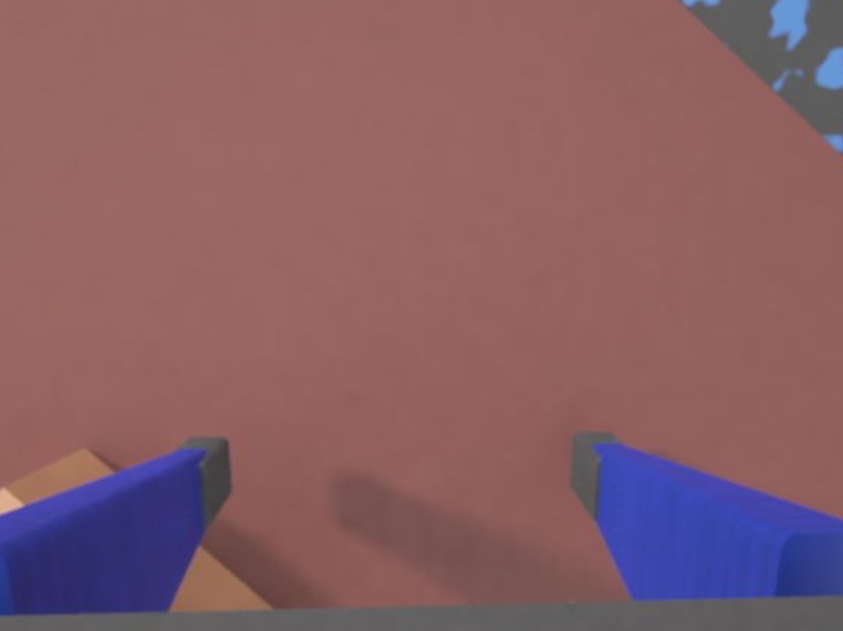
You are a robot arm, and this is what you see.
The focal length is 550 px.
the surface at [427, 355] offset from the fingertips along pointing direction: 1.3 cm.
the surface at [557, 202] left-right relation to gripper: Right.
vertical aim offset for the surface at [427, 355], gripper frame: Up: 2.3 cm.
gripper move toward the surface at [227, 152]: Left: 4.2 cm, up: 7.2 cm, forward: 2.1 cm.
